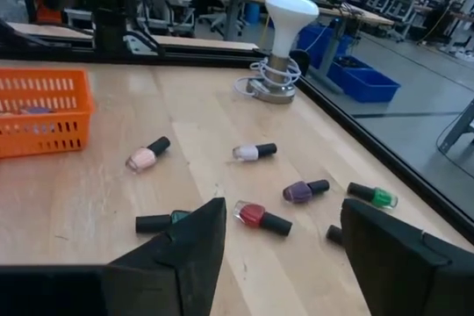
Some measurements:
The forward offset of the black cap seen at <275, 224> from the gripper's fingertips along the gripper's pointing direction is 6.0 inches.
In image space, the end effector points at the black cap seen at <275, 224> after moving down.
